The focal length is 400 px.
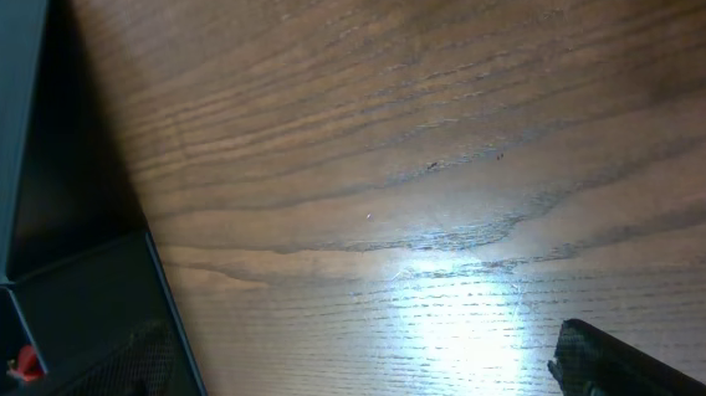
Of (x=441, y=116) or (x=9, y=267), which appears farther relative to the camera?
(x=9, y=267)

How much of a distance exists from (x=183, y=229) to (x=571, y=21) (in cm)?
23.2

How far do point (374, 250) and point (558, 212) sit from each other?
8.5 cm

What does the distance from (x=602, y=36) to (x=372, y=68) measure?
0.285 ft

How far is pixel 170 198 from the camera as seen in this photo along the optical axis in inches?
9.92

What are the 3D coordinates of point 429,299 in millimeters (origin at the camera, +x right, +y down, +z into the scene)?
(37, 50, 196)

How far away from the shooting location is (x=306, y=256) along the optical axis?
22.0 cm

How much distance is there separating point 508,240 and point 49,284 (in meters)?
0.23

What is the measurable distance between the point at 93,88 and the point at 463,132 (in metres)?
0.23

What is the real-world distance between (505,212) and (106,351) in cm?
14.7

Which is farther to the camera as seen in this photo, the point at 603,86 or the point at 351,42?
the point at 351,42

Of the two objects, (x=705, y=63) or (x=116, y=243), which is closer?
(x=705, y=63)

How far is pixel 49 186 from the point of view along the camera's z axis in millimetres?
236

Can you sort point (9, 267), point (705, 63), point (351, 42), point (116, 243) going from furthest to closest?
point (116, 243) > point (9, 267) > point (351, 42) > point (705, 63)

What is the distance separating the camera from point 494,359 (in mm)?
190

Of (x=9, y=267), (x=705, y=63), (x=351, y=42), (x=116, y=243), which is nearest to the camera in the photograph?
(x=705, y=63)

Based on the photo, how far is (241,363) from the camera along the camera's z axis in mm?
268

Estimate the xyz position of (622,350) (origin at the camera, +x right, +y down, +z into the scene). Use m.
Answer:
(0.051, 0.029, 0.074)

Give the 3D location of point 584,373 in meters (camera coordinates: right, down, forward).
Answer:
(0.049, 0.037, 0.083)

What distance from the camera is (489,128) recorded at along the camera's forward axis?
0.16m

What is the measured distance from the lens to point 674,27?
5.11 inches

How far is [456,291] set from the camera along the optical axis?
18.8 centimetres

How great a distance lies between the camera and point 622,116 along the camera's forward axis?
0.14 meters
